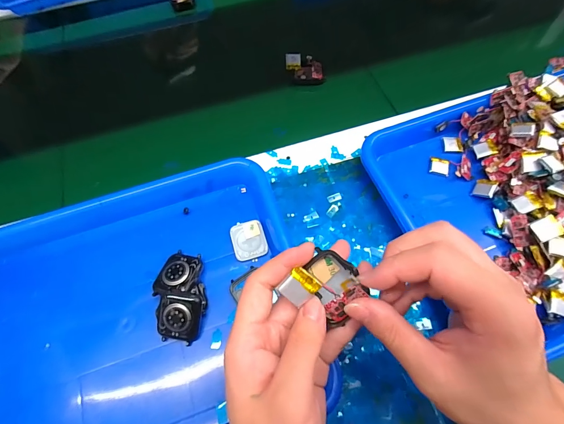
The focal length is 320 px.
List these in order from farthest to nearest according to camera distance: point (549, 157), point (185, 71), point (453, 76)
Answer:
1. point (453, 76)
2. point (185, 71)
3. point (549, 157)

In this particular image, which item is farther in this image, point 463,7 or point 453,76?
point 453,76

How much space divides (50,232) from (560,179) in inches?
19.58

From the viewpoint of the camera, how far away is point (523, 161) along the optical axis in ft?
1.026

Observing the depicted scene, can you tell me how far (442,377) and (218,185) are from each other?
0.260 m

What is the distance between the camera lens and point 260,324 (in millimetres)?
190

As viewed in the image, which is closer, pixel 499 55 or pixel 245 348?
pixel 245 348

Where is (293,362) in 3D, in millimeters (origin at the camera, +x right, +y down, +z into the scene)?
(6, 82, 172)

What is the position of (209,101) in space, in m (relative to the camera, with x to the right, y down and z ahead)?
(-0.256, -0.388, 1.109)

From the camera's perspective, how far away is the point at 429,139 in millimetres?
361

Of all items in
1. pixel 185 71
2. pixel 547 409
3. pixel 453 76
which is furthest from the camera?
pixel 453 76

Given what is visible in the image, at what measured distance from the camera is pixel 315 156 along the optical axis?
0.371 m

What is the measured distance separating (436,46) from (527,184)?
123.5 cm

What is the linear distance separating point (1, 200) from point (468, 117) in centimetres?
81.5

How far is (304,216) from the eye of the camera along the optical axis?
1.101ft

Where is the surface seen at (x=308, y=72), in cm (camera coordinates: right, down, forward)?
(3.6, -18.9, 42.8)

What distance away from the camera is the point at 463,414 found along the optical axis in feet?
0.539

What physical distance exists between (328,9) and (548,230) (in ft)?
4.787

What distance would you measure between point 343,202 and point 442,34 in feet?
4.148

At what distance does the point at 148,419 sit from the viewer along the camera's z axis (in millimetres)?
265

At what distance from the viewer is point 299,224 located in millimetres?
333

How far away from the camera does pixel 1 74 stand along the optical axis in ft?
1.741
